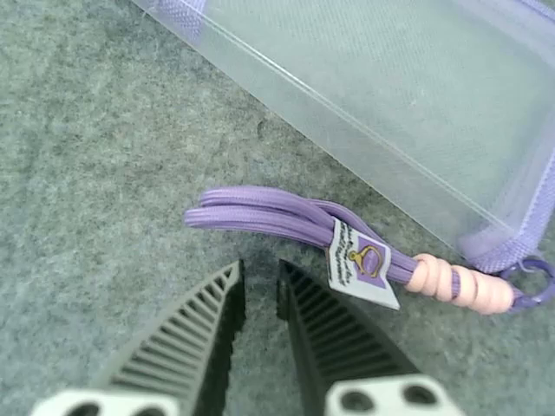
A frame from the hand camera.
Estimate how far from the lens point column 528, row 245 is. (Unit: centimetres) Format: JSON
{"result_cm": 14.6}
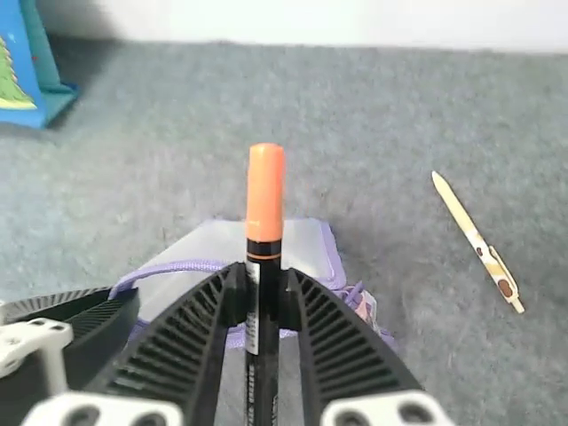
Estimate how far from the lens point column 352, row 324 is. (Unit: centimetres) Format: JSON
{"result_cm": 10.1}
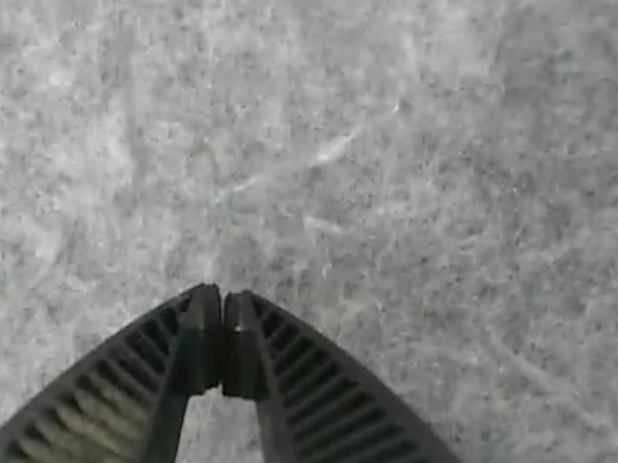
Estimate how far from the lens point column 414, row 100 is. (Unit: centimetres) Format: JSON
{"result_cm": 14.0}
